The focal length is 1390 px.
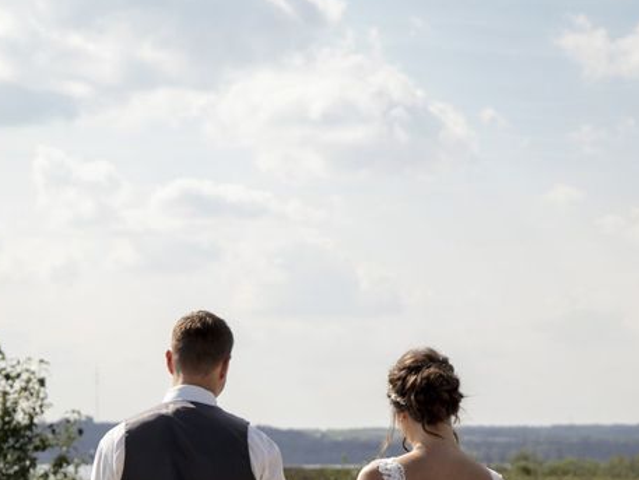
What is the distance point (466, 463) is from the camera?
188 inches

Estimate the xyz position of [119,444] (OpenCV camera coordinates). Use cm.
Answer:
(-66, 67, 458)

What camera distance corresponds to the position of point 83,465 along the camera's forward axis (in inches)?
504

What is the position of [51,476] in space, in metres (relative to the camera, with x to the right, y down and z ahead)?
(-2.45, 2.16, 12.66)

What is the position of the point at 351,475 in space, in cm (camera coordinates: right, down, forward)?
(43, 313, 1848)

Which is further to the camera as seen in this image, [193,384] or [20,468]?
[20,468]

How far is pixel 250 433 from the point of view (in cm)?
463

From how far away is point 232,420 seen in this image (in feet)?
15.2

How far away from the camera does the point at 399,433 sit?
495 centimetres

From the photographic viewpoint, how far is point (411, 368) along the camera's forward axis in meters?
4.81

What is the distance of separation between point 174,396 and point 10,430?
8.36 meters

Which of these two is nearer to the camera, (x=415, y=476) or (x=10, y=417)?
(x=415, y=476)

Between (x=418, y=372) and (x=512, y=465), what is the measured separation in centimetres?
2879

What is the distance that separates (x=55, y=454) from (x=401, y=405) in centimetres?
853

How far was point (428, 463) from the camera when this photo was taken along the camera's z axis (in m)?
4.78

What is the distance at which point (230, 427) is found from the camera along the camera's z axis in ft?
15.1

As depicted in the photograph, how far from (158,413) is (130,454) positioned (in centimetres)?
16

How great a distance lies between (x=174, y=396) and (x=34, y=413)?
8364 mm

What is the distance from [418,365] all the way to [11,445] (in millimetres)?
8540

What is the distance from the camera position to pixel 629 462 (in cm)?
3314

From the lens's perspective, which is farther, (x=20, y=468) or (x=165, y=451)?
(x=20, y=468)
